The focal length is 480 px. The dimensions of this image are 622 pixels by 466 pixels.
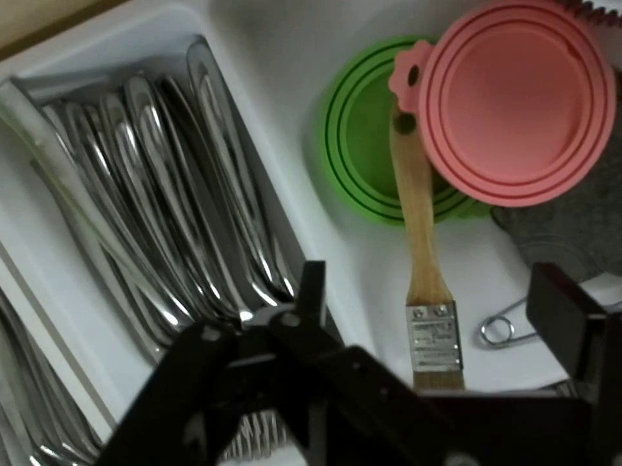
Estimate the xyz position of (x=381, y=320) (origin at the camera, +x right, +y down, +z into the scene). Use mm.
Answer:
(38, 48, 256)

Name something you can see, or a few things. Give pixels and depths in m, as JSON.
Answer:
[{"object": "green lid", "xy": [354, 132], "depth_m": 0.230}, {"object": "brush", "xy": [426, 276], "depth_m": 0.212}, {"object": "tray", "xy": [64, 285], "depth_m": 0.232}, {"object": "pink lid", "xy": [516, 110], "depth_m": 0.205}]

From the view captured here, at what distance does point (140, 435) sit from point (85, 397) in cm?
17.9

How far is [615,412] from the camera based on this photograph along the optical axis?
77 millimetres

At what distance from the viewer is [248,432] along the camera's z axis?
26.2 centimetres

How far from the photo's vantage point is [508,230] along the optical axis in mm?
241

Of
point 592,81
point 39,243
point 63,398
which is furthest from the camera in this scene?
point 63,398

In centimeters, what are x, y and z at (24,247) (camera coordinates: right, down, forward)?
(-12.8, 0.7, 22.0)

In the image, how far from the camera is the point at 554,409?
0.293 ft

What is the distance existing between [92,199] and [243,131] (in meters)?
0.075

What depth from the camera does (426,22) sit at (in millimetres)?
219

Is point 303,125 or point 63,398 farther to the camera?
point 63,398

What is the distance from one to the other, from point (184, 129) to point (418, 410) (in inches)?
7.59

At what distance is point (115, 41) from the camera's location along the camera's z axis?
0.657 ft

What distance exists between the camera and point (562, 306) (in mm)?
135

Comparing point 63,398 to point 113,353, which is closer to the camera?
point 113,353

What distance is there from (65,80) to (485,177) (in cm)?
18.9

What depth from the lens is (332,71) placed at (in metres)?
0.229
